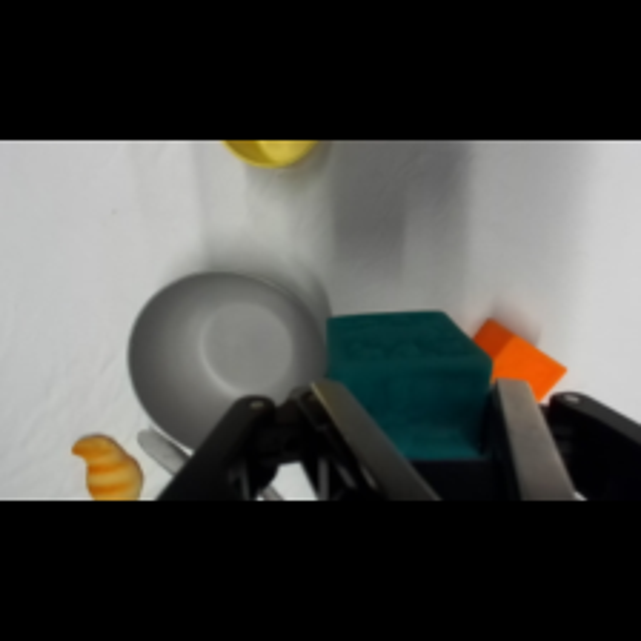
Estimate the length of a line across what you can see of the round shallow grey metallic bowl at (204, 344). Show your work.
True span ≈ 16.5 cm
Edges: (138, 390), (300, 304)
Span in the image = √((300 - 138)² + (390 - 304)²) = 183 px
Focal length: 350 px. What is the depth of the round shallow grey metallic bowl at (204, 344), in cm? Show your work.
Depth = focal length × true span / span in the image = 350 × 16.5 / 183 = 31.6 cm
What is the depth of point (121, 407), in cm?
37.8
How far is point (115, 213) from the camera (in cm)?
32.5
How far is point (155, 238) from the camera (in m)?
0.329
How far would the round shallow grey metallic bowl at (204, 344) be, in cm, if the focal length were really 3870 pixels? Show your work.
Depth = focal length × true span / span in the image = 3870 × 16.5 / 183 = 348.9 cm
